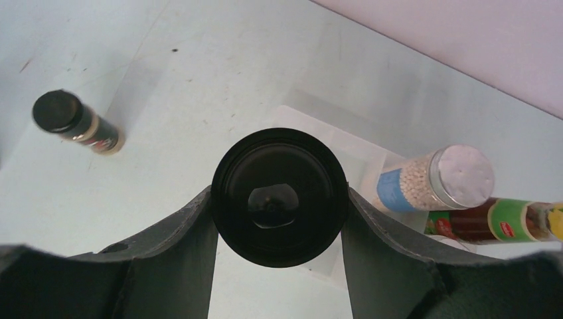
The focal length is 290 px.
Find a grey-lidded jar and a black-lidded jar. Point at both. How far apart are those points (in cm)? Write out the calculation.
Grey-lidded jar: at (442, 181), depth ≈ 24.4 cm
Black-lidded jar: at (63, 116), depth ≈ 25.3 cm
Offset across the image ≈ 33.8 cm
Depth offset = 25.3 - 24.4 = 0.9 cm
Distance = √(offset across the image² + depth offset²) = √(33.8² + 0.9²) = 33.8 cm
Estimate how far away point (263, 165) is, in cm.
12.5
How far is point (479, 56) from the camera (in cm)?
42.6
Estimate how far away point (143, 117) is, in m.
0.367
